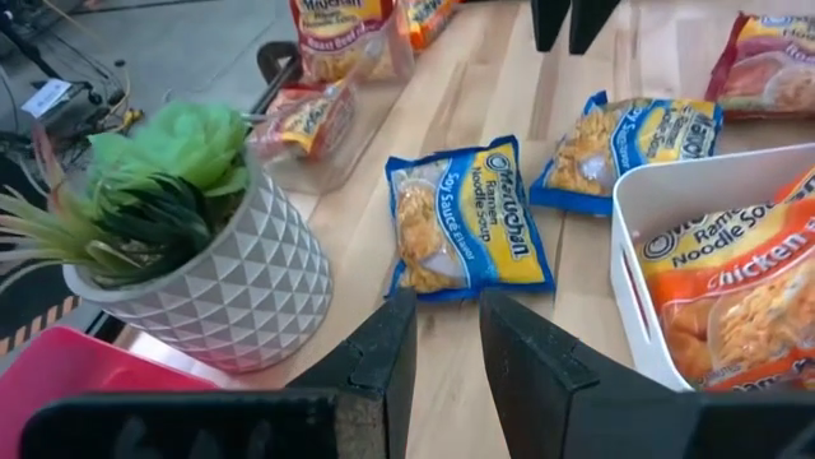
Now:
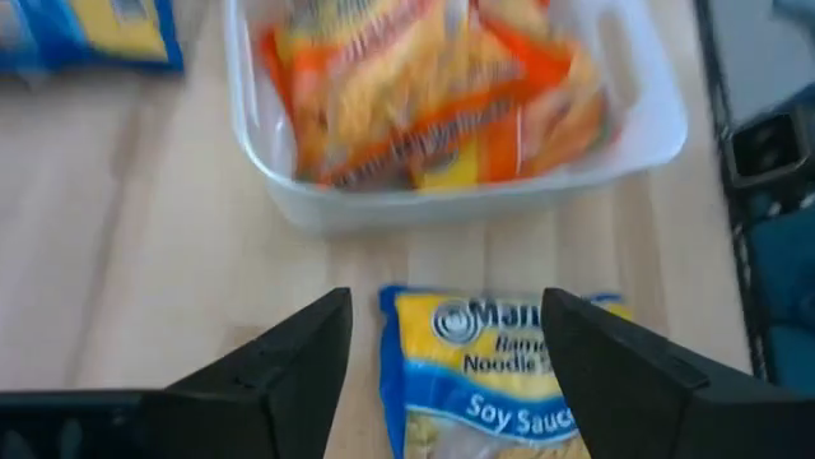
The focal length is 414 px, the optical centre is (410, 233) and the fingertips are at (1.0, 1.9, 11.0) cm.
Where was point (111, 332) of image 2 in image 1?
out of view
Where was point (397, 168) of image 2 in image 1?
[794, 380]
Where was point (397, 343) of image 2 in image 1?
out of view
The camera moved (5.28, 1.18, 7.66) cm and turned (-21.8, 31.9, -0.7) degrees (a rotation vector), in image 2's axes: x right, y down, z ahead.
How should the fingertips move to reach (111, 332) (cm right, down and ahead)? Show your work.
Same point in image 1: out of view, so can't triangulate
Estimated depth ≈ 17.9 cm
Right of the camera ≈ -13.1 cm
Down from the camera ≈ 4.3 cm
From the fingertips = (right, down, depth) − fingertips = (-13.1, 4.3, 17.9) − (1.0, 1.9, 11.0) = (-14.1, 2.4, 6.9) cm
Would the fingertips close on that exact spot? no
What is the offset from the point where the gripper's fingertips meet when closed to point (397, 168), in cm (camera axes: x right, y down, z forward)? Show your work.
Same point in image 1: (794, 380)
Lens distortion: small
With the camera's turn undone = (794, 380) rotated by (21.8, -31.9, 0.7) degrees = (480, 200)
Parallax in x = 480 − 397 = 83 px
Pixels from centre = 480 − 410 = 70 px
Depth = (focal length × move right − pixels from centre × move ahead) ÷ parallax = (414 × 5.28 − 70 × 7.66) ÷ 83 = (2185.92 − 536.2) ÷ 83 = 1649.72 ÷ 83 = 19.9 cm
Right of the camera = (x − centre x) × depth ÷ focal length = (397 − 410) × 19.9 ÷ 414 = -0.6 cm
Down from the camera = (y − centre y) × depth ÷ focal length = (168 − 233) × 19.9 ÷ 414 = -3.1 cm
From the fingertips = (right, down, depth) − fingertips = (-0.6, -3.1, 19.9) − (1.0, 1.9, 11.0) = (-1.6, -5.0, 8.9) cm
Would the fingertips close on that exact spot? no
